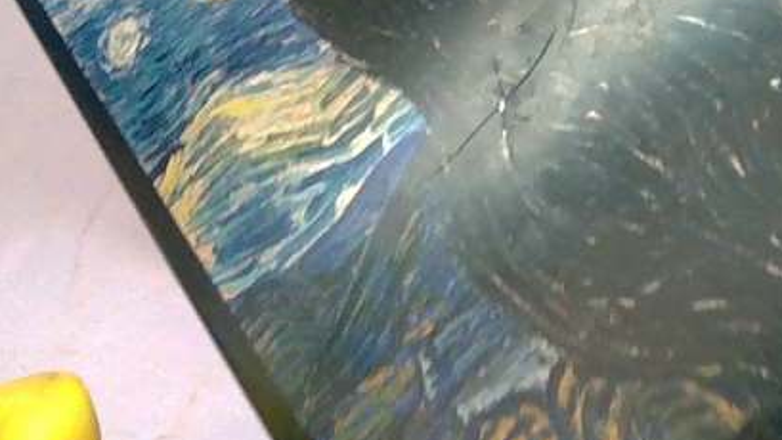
Operator: Could you work out the full three-part move from my fingertips to the lid located at (610, 94) in millimetres? Answer in JSON. Positive means left and up and forward.
Robot: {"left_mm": -15, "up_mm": 39, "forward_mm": 9}
